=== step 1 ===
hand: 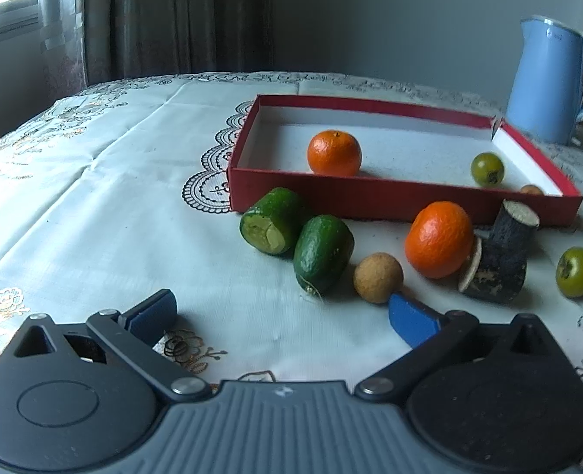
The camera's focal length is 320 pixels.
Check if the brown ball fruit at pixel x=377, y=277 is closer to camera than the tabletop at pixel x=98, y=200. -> Yes
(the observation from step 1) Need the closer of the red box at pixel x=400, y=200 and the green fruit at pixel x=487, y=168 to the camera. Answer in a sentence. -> I'd say the red box.
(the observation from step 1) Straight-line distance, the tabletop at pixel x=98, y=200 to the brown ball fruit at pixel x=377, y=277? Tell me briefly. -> Roughly 21.3 centimetres in a straight line.
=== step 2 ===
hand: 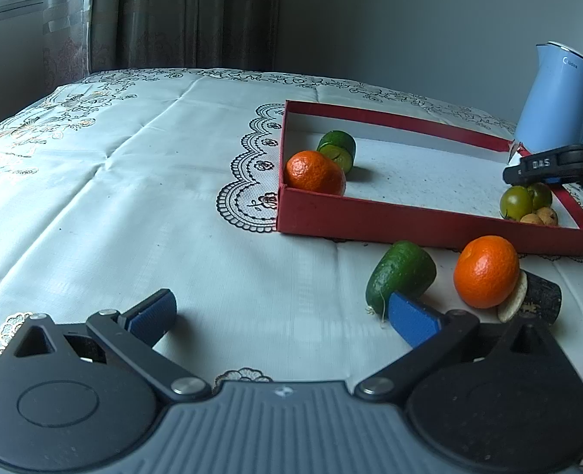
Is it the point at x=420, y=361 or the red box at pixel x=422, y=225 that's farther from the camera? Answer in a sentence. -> The red box at pixel x=422, y=225 is farther.
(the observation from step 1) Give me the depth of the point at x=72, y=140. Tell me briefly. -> Around 32.0 centimetres.
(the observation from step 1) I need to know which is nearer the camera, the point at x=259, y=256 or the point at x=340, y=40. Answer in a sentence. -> The point at x=259, y=256 is nearer the lens.
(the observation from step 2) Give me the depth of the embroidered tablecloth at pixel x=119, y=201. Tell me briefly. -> Close to 21.1 centimetres.
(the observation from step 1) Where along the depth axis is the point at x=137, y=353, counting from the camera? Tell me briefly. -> Looks like 7.3 centimetres.
